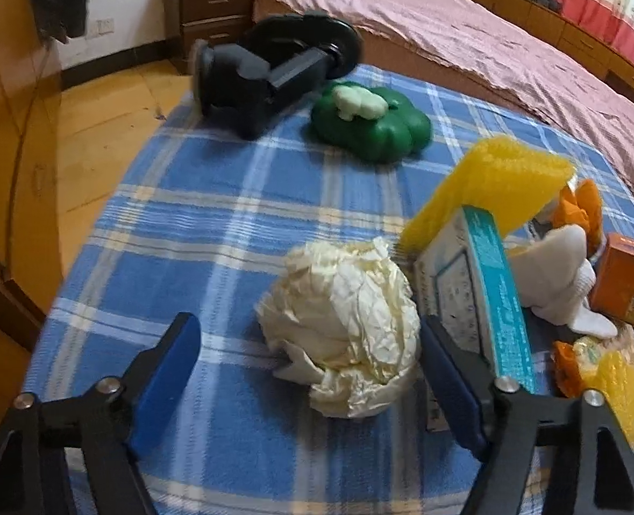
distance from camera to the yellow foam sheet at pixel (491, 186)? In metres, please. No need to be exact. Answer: 0.13 m.
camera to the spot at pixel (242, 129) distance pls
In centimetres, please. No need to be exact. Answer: 22 cm.
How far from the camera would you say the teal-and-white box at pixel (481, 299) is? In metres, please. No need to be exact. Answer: 0.11 m.
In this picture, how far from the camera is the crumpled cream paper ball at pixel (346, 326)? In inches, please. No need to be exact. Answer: 4 in.
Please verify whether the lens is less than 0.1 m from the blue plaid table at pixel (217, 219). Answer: Nope.
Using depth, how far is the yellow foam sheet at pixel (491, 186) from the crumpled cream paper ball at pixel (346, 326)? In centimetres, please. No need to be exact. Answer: 9 cm.
